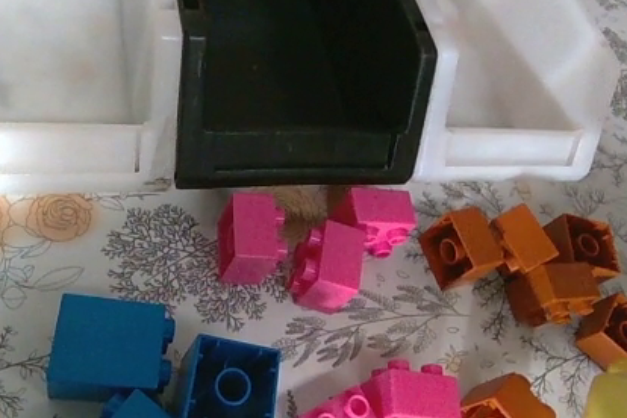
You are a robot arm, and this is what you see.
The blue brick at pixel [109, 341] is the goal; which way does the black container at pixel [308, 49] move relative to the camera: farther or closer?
closer
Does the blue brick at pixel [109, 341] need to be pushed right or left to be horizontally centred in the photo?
right
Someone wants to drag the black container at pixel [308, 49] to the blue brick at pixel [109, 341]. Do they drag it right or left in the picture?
left
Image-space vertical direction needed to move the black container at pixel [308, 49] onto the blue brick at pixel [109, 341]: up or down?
down
